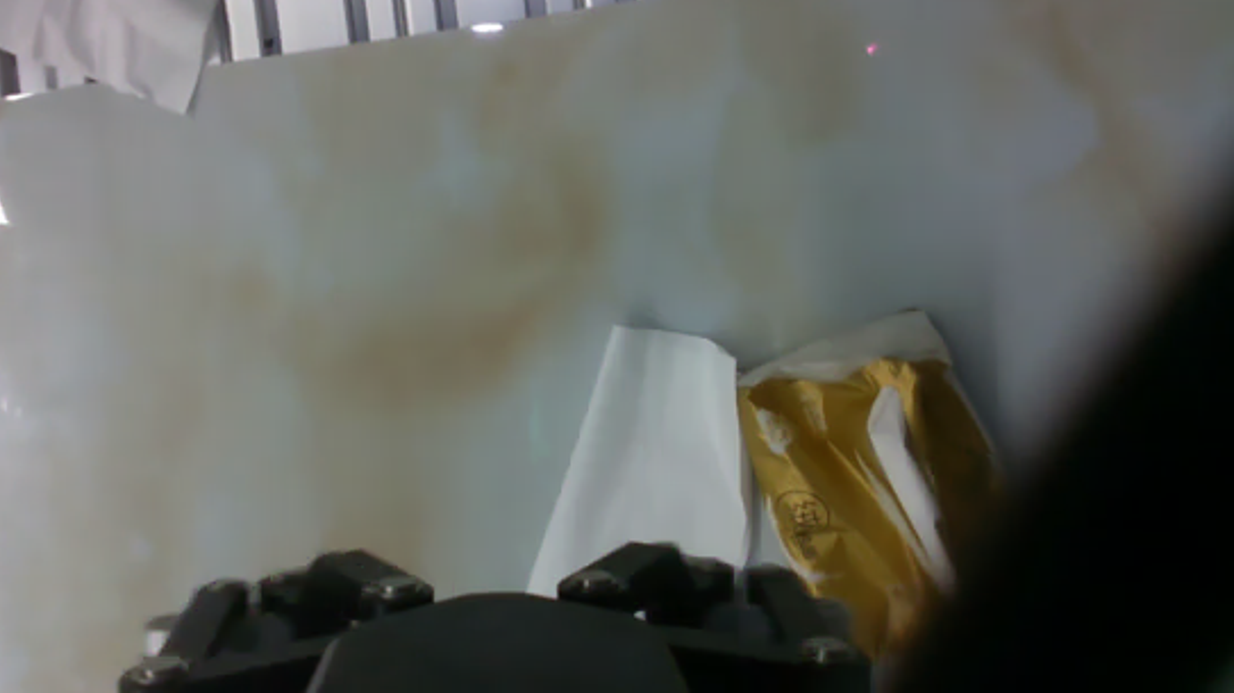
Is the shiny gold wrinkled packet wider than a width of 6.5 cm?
yes

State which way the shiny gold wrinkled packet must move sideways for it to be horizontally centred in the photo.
left

